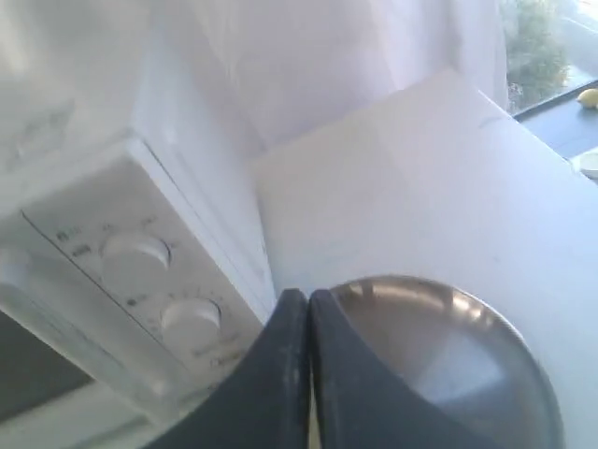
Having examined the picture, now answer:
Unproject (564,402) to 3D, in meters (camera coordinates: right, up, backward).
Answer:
(0.202, -0.150, -0.351)

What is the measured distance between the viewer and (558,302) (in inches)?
16.15

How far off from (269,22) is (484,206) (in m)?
0.42

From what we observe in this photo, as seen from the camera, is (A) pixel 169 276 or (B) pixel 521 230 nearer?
(A) pixel 169 276

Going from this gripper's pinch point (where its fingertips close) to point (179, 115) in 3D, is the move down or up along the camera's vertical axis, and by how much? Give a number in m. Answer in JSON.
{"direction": "up", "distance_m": 0.117}

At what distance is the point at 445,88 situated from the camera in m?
0.73

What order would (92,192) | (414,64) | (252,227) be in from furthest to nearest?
(414,64)
(252,227)
(92,192)

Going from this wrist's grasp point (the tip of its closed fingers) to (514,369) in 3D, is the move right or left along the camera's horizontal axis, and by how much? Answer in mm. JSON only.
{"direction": "right", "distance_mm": 175}

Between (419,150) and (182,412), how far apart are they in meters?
0.44

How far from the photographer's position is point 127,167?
28.4 centimetres

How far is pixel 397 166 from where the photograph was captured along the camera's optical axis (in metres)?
0.63

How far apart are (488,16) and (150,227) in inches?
27.24

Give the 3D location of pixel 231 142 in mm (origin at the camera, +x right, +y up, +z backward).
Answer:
(-99, 92, -686)

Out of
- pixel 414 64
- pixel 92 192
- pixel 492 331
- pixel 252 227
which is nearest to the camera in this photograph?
pixel 92 192

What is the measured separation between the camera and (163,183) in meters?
0.31

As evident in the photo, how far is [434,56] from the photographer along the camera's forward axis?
0.79 m

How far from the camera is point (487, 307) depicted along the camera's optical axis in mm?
418

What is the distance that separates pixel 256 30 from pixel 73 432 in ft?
1.91

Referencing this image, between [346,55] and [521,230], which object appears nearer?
[521,230]

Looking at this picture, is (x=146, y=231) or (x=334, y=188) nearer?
(x=146, y=231)

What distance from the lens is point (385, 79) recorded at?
0.79 metres

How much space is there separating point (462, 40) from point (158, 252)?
654 millimetres

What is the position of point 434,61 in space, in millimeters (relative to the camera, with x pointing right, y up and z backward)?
(234, 245, -791)

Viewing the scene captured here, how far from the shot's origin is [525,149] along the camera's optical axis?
56.3 cm

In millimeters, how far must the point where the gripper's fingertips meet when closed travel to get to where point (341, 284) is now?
383

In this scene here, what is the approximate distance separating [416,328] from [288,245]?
21.1 centimetres

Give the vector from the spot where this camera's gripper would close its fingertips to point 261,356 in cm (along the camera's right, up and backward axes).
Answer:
(-0.6, 0.4, 3.6)
